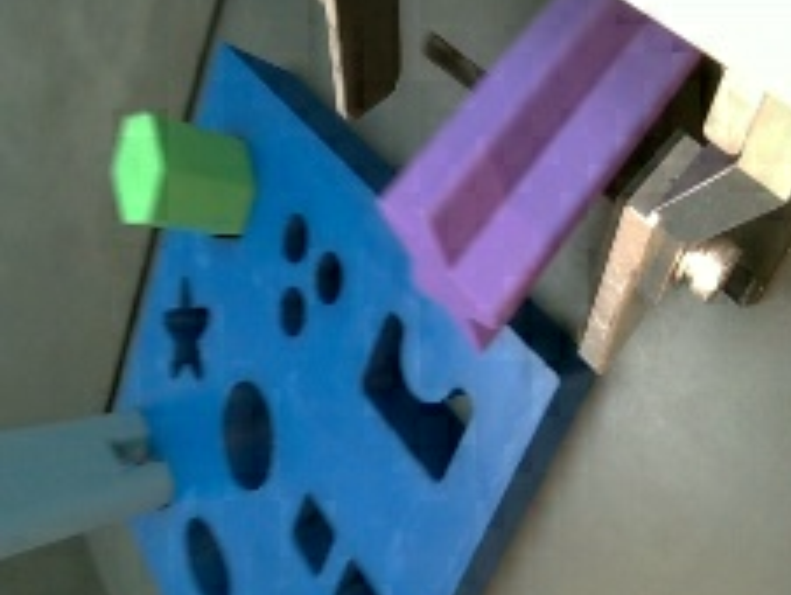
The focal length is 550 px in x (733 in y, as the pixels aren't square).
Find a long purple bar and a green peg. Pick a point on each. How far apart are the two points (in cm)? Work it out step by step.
Long purple bar: at (481, 211), depth: about 13.9 cm
Green peg: at (166, 173), depth: about 23.8 cm
Gap in the image plane: about 13.2 cm
Depth gap = 23.8 - 13.9 = 9.9 cm
Straight-line distance = sqrt(gap in the image plane^2 + depth gap^2) = sqrt(13.2^2 + 9.9^2) = 16.5 cm
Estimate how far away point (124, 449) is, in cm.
32.0
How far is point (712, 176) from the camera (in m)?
0.094
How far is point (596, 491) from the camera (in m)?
0.235
